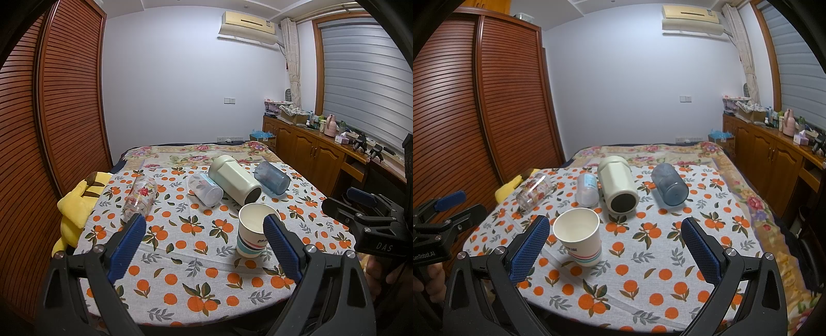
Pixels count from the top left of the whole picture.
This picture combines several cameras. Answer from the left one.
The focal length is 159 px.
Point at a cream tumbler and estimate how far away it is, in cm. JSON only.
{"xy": [234, 180], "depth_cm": 36.8}
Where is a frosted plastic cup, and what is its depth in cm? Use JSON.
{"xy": [205, 188], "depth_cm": 36.2}
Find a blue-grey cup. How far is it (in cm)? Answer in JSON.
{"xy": [271, 177], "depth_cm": 41.8}
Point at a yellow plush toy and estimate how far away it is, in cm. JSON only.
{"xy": [77, 199], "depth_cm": 44.8}
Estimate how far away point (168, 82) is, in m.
1.877
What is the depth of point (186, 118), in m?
2.162
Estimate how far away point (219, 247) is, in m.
0.274
